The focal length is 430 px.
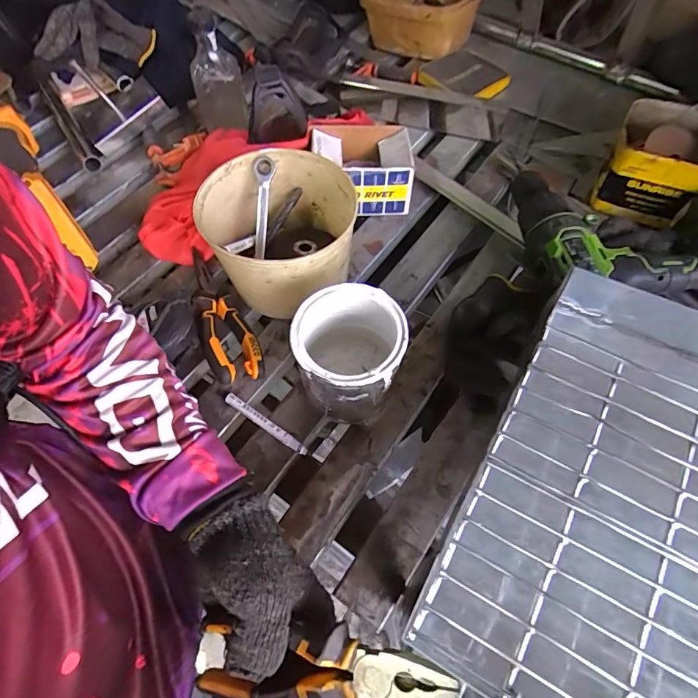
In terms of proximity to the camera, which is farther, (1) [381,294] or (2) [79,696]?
(1) [381,294]

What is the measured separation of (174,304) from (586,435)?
410mm

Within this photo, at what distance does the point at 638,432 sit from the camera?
284 mm

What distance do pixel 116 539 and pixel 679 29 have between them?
0.94 metres

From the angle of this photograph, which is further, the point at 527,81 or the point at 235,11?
the point at 235,11

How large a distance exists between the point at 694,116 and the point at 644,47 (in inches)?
10.19

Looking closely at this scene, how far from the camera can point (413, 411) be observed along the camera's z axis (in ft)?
1.48

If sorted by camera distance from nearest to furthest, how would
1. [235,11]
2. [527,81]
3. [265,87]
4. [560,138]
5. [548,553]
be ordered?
[548,553]
[265,87]
[560,138]
[527,81]
[235,11]

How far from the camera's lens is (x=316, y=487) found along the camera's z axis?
1.384ft

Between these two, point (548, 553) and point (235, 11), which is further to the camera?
point (235, 11)

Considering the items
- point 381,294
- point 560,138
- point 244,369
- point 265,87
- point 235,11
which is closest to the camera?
point 381,294

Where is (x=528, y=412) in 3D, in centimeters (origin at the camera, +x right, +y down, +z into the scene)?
(12.3, 4.3, 29.5)

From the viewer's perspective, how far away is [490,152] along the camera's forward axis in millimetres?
634

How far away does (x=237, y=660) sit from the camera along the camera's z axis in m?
0.27

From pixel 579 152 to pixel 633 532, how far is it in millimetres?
541

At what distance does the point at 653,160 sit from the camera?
473 mm

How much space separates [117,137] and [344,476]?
2.041ft

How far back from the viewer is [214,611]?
0.31 m

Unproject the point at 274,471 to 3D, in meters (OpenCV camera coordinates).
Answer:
(-0.074, 0.122, 0.430)

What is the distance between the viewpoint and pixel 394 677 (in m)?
0.25

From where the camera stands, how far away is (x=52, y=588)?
0.800ft

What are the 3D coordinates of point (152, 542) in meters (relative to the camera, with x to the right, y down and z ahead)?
(-0.173, 0.171, 0.381)

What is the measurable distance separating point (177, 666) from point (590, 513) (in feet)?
1.12
